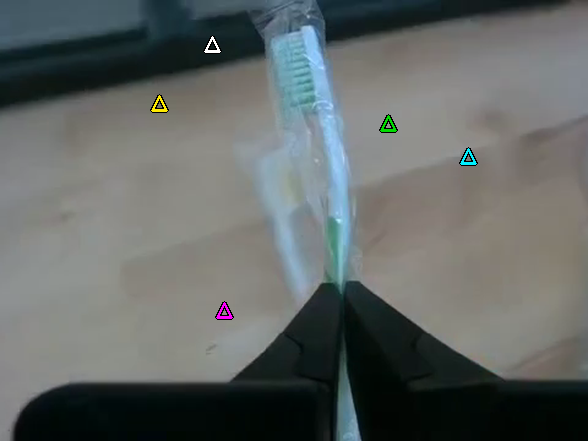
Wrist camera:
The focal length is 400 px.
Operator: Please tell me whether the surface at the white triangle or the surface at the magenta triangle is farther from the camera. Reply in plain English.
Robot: It would be the surface at the white triangle.
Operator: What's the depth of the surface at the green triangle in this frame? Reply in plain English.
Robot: Its depth is about 0.22 m.
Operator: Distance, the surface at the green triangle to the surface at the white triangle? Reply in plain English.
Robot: ~0.10 m
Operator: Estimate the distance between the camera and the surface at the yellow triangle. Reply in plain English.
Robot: The camera is 0.21 m from the surface at the yellow triangle.
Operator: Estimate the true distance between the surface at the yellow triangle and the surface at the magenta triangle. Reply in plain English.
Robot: ~0.11 m
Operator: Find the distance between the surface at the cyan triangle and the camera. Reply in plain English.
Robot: It's roughly 0.21 m from the lens.
